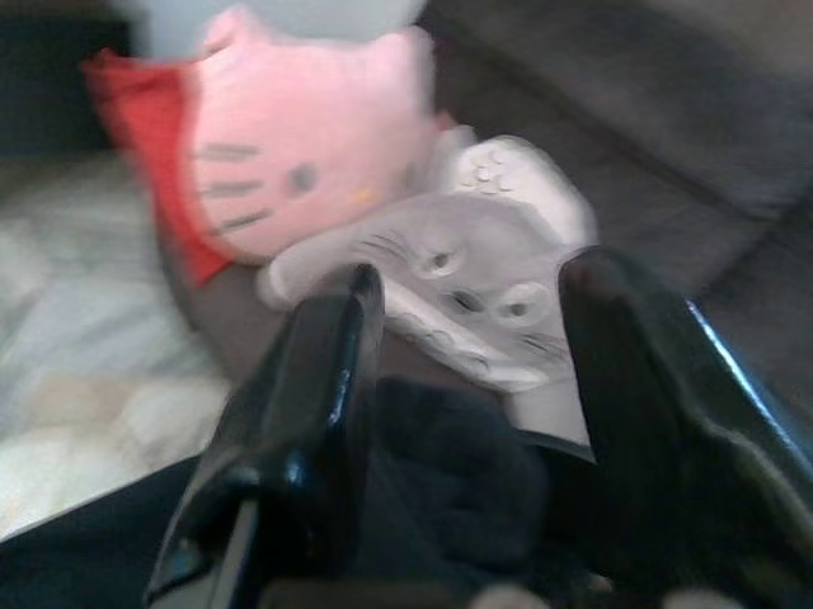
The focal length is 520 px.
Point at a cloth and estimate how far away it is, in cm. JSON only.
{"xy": [314, 132], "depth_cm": 73.7}
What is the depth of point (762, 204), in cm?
85.5
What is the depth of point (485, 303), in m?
0.678
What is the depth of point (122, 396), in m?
1.086
